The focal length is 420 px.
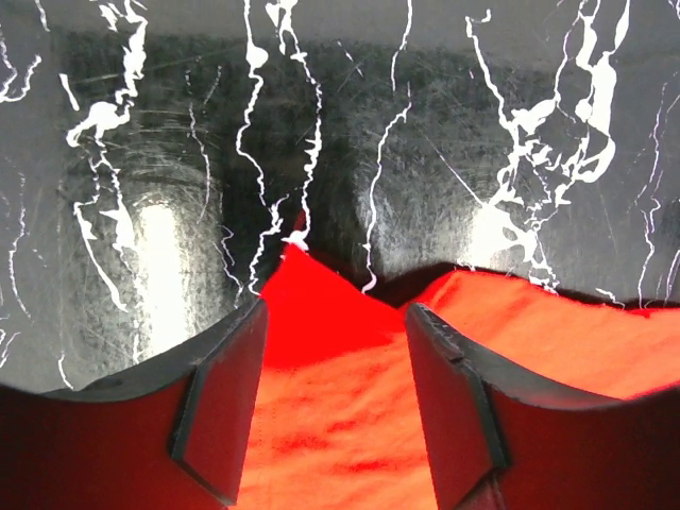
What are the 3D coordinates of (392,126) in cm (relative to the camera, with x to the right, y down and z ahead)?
(2.0, -5.1, 16.1)

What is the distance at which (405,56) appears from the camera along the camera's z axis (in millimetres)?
154

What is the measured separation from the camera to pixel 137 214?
0.501ft

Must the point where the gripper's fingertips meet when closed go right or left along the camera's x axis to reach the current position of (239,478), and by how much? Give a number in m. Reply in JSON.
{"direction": "left", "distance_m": 0.027}

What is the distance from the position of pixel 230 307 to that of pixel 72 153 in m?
0.079

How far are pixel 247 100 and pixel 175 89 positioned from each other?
2.4cm

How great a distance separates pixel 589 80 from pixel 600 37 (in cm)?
1.6

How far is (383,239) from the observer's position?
0.173 m

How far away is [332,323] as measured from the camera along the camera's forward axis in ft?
0.577

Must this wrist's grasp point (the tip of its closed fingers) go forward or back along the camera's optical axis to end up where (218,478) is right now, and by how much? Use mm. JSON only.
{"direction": "back", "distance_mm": 54}

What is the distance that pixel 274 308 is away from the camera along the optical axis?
0.564 ft

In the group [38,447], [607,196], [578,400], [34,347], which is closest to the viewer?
[38,447]

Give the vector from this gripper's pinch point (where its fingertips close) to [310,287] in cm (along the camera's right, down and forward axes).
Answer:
(-1.1, -0.8, 2.2)

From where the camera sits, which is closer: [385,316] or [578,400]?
[578,400]

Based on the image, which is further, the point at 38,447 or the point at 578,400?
the point at 578,400

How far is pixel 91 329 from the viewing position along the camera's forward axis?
16.2 cm

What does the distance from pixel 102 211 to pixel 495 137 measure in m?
0.155

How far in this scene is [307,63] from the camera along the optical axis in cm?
14.9

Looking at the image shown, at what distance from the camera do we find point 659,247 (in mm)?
200

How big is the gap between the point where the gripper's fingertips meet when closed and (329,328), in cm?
2.9

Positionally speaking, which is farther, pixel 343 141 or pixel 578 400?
pixel 343 141

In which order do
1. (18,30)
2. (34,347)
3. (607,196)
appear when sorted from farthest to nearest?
(607,196) > (34,347) > (18,30)

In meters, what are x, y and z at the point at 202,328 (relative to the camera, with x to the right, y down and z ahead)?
(-0.057, 0.029, 0.170)

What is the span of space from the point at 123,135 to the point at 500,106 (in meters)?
0.144

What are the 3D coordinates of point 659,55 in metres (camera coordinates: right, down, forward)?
(0.133, -0.085, 0.172)

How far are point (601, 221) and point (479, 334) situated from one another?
77 millimetres

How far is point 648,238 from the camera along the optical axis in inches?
7.79
